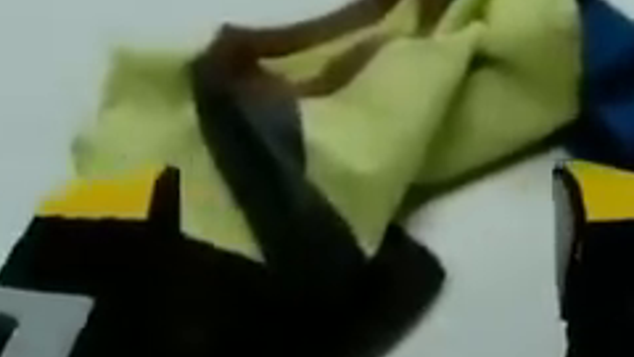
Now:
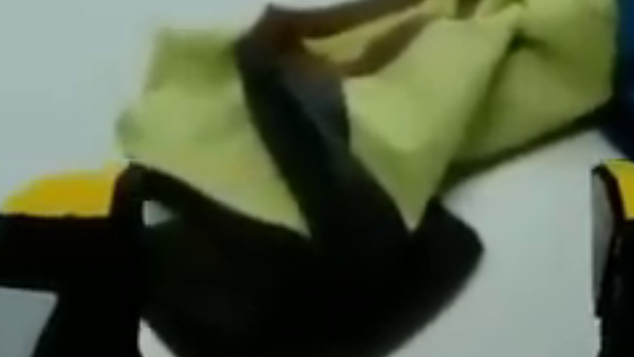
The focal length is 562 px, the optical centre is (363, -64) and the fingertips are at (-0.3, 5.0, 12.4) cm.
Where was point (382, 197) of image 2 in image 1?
[338, 223]
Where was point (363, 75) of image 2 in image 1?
[320, 96]
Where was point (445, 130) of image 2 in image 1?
[404, 152]
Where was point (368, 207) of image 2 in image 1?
[324, 233]
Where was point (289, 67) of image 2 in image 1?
[243, 90]
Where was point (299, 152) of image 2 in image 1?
[253, 177]
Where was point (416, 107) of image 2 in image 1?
[374, 128]
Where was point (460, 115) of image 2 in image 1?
[421, 136]
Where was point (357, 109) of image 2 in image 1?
[313, 132]
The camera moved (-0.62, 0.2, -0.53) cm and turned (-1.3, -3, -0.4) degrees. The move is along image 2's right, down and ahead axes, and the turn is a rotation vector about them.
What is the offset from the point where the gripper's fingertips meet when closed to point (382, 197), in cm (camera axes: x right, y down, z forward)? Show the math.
Same point in image 1: (338, 223)
Lens distortion: too large to triangulate
Depth by eye ≈ 17.8 cm
Right of the camera ≈ 0.7 cm
Down from the camera ≈ 8.9 cm
Offset = (right, down, depth) - fingertips = (0.7, 8.9, 17.8) - (-0.3, 5.0, 12.4) = (1.0, 3.9, 5.4) cm
Is that point where the fingertips would close? no
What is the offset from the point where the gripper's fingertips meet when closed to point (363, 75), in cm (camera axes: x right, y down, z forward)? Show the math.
Same point in image 1: (320, 96)
Lens distortion: too large to triangulate
Depth by eye ≈ 24.0 cm
Right of the camera = (x - centre x) * depth / focal length = (363 - 363) * 24.0 / 562 = 0.0 cm
Down from the camera = (y - centre y) * depth / focal length = (75 - (-64)) * 24.0 / 562 = 5.9 cm
Offset = (right, down, depth) - fingertips = (0.0, 5.9, 24.0) - (-0.3, 5.0, 12.4) = (0.3, 0.9, 11.6) cm
Is that point where the fingertips would close? no
